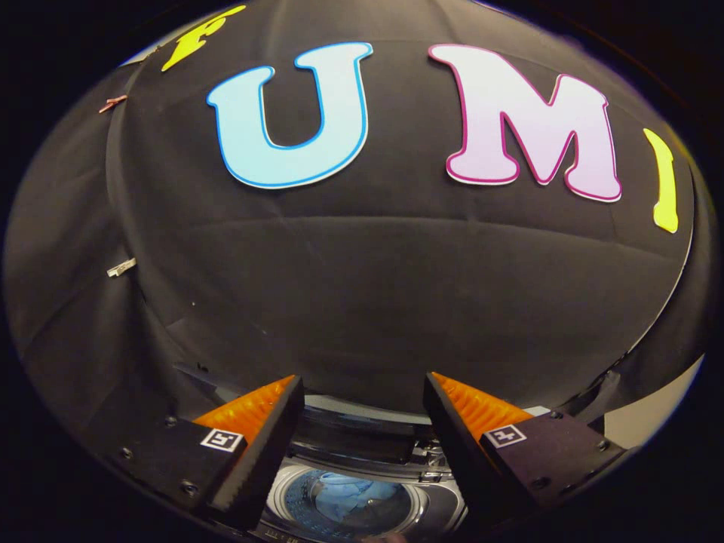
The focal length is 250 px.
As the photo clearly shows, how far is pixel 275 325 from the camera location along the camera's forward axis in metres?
0.59

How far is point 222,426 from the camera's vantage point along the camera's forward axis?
0.242ft

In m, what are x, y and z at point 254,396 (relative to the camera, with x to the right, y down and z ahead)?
(-0.058, 0.076, 0.108)

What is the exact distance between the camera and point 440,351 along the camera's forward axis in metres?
0.52

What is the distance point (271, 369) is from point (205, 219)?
587 millimetres

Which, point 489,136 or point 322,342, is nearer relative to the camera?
point 489,136

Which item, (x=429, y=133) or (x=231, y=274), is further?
(x=231, y=274)

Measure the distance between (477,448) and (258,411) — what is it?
3.92 inches

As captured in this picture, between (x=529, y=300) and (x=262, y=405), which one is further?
(x=529, y=300)

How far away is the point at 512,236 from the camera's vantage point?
0.35 m

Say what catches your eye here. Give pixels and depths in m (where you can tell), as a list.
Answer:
- booth wall (365, 286): 0.468 m
- washing machine (358, 502)

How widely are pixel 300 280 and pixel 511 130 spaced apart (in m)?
0.50

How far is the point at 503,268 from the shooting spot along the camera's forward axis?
15.15 inches

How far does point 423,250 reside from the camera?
1.331 feet

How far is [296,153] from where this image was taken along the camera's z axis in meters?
0.36

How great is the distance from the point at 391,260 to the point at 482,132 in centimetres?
29.3

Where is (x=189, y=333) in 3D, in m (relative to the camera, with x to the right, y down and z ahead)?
(-0.608, 0.242, 0.689)

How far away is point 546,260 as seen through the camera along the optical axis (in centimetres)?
35.3
